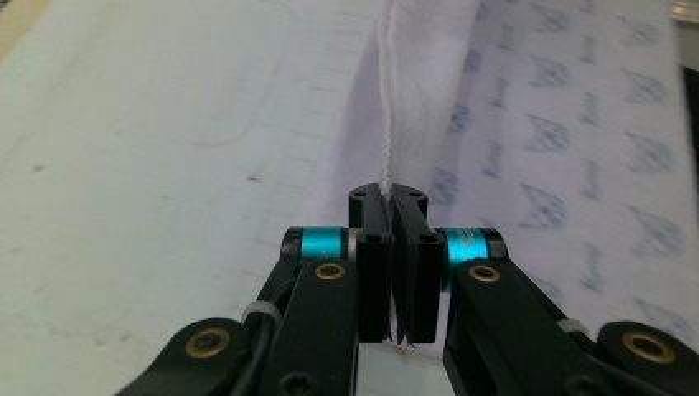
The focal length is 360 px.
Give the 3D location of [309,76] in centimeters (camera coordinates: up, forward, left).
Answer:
(8.8, 25.9, 2.9)

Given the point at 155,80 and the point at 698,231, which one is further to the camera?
the point at 155,80

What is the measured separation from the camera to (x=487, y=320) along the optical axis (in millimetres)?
60

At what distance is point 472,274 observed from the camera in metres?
0.07

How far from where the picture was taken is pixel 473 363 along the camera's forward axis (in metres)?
0.07

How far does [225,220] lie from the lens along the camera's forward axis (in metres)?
0.22

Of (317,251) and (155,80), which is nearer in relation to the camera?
(317,251)

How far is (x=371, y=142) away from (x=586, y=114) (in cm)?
14.2

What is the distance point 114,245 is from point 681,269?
324 millimetres

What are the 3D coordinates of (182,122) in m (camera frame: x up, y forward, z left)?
(0.053, 0.253, 0.119)

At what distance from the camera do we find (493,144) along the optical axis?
0.23 m

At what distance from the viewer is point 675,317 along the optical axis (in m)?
0.18

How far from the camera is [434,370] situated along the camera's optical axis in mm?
180

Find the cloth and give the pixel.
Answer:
(412,99)

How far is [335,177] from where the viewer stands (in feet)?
0.74

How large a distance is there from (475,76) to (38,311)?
1.018 feet

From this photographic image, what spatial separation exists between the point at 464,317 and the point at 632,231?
19.0 centimetres

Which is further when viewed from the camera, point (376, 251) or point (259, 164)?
point (259, 164)
